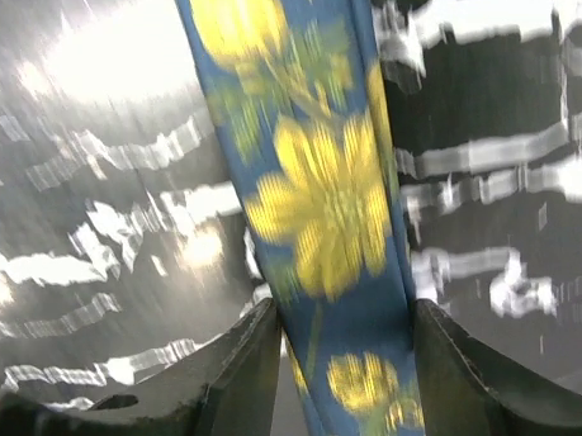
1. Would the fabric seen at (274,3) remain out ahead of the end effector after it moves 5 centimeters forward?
No
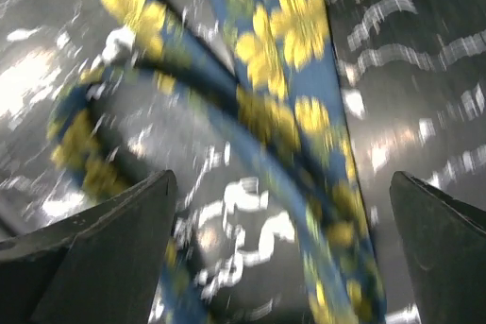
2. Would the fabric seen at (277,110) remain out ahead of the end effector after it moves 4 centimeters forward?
Yes
